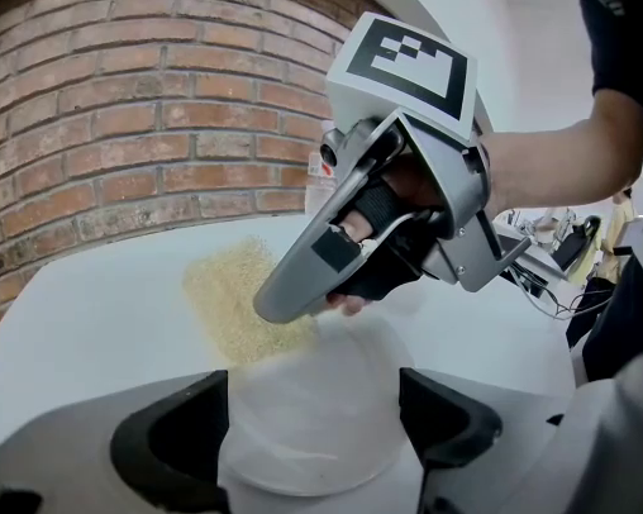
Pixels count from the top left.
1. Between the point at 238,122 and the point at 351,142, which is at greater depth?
The point at 238,122.
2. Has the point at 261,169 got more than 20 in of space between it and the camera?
No.
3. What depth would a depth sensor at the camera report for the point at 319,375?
4.5 in.
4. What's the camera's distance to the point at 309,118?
16.3 in.
